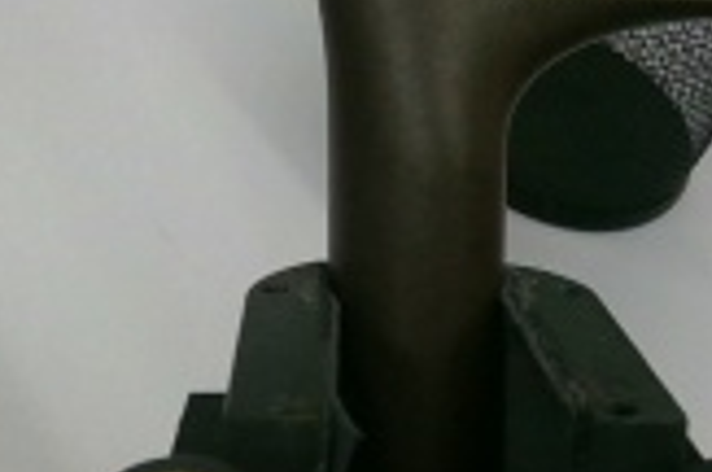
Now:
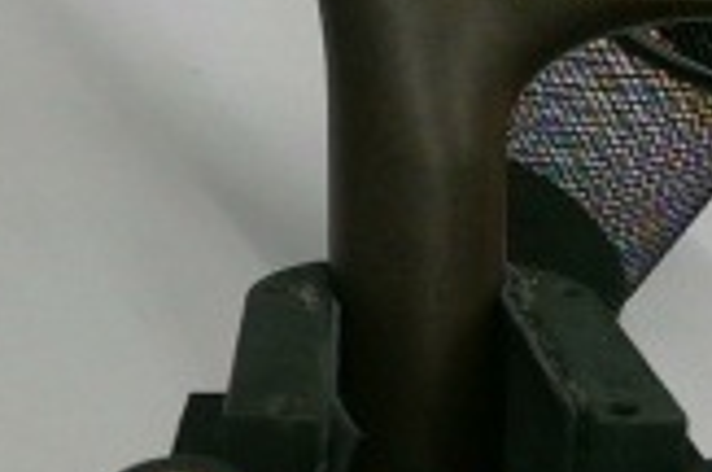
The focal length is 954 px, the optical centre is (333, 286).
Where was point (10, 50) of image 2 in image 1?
out of view
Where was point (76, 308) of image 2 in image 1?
[99, 228]
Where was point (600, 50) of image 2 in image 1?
out of view
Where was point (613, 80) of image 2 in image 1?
out of view
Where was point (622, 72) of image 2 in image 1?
out of view
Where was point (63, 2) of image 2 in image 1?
out of view
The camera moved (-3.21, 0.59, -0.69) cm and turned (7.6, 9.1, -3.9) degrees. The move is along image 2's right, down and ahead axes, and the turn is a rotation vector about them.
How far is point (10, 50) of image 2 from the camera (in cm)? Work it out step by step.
Same point in image 1: out of view, so can't triangulate
Depth ≈ 29.0 cm
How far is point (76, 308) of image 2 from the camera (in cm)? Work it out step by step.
Same point in image 1: (99, 228)
Lens distortion: small
Without the rotation = (99, 228) rotated by (-7.6, -9.1, 3.9) degrees = (-69, 333)
Disparity in x = -69 - 76 = -145 px
Pixels from centre = -69 - 333 = -402 px
Depth = (focal length × move right - pixels from centre × move ahead) / disparity = (954 × (-3.21) - (-402) × (-0.69)) / (-145) = (-3062.34 - 277.38) / (-145) = -3339.72 / (-145) = 23.0 cm
